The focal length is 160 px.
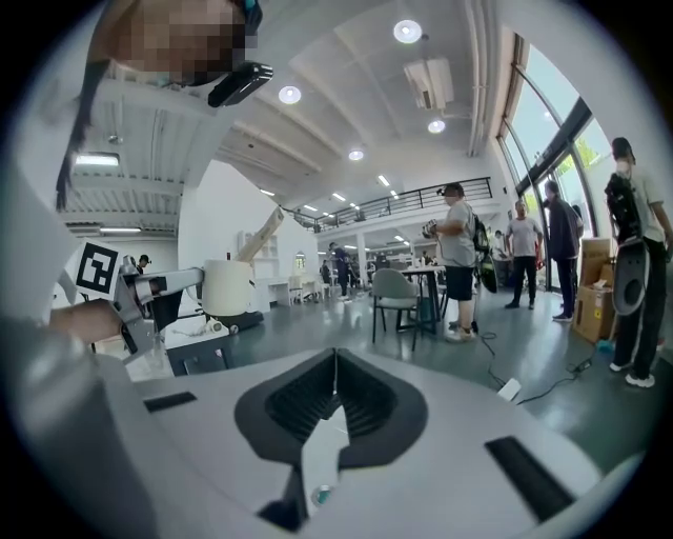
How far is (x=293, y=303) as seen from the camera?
411.8cm

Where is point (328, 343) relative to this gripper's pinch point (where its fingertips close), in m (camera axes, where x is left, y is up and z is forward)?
(0.125, -0.773, 1.587)

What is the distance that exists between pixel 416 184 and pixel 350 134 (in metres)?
3.393

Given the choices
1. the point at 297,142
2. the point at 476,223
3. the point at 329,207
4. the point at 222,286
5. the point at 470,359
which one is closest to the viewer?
the point at 222,286

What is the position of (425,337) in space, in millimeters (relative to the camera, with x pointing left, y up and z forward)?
(-955, -750, 1579)

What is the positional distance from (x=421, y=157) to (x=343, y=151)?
340.8 cm

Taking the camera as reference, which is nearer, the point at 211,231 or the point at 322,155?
the point at 211,231

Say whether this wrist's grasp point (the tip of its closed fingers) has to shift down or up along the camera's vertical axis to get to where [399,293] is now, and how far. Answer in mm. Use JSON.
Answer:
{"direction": "down", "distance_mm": 150}

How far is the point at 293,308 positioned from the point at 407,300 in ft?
8.683

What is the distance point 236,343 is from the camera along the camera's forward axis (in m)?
1.638

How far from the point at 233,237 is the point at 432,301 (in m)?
3.905

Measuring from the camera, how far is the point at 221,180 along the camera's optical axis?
2.804 meters

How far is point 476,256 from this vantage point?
1.322 metres

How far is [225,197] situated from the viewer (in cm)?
292.0

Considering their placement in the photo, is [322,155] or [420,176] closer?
[420,176]

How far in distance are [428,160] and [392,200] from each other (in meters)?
2.199

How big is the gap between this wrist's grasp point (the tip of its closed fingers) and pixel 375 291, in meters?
1.457

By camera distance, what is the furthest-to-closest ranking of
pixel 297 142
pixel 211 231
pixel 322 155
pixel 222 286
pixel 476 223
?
1. pixel 322 155
2. pixel 297 142
3. pixel 211 231
4. pixel 476 223
5. pixel 222 286

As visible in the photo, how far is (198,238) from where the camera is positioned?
2.372 meters

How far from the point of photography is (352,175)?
672.8cm

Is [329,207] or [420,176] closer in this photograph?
[420,176]

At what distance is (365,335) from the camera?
1.856 metres

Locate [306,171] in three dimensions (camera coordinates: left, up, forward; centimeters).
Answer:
(168.6, 497.2, 706.5)

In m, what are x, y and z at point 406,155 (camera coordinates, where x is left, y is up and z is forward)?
(-2.711, 4.733, 5.381)

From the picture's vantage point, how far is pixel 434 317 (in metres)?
1.581

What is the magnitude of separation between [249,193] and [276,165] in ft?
13.431

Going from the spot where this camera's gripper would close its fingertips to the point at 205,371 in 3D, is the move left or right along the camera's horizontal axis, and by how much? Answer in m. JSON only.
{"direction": "left", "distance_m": 1.101}
